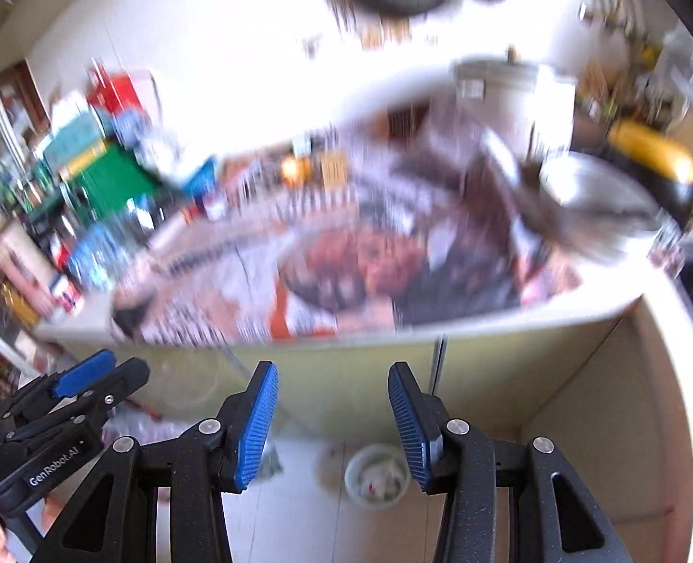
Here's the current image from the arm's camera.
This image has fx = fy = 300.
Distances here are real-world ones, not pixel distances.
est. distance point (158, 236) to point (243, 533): 96.2cm.
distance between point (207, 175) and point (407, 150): 48.5cm.
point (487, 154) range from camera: 40.8cm.
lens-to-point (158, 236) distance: 50.8cm.
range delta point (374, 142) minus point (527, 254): 33.3cm.
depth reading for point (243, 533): 68.8cm.
